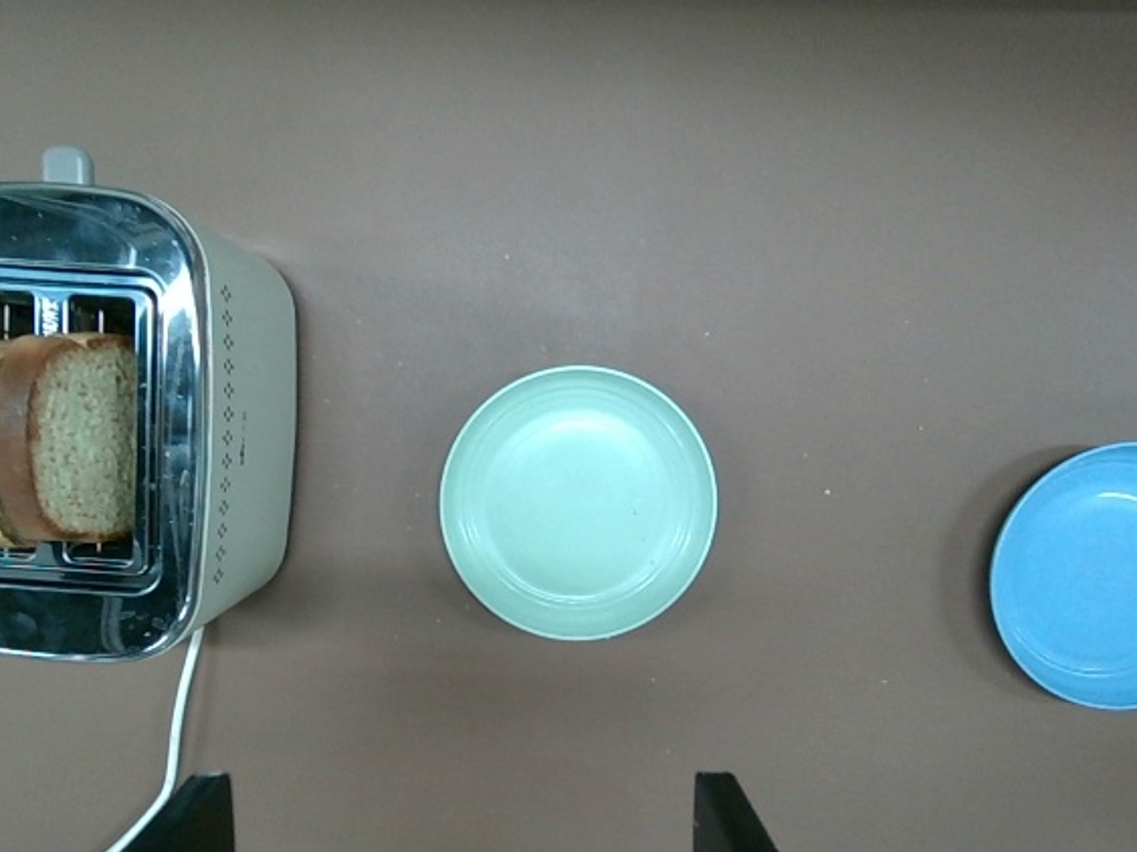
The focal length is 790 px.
**Which is narrower when measured in real life, the bread at (61, 422) or the toaster at (61, 253)?
[1] the toaster
[2] the bread**
[2] the bread

**relative to the camera, is the bread at (61, 422) farther or closer than the blue plate at (1071, 576)?
[1] closer
[2] farther**
[1] closer

**Is the measured width of the green plate at (578, 483) above 29 cm?
[1] No
[2] Yes**
[1] No

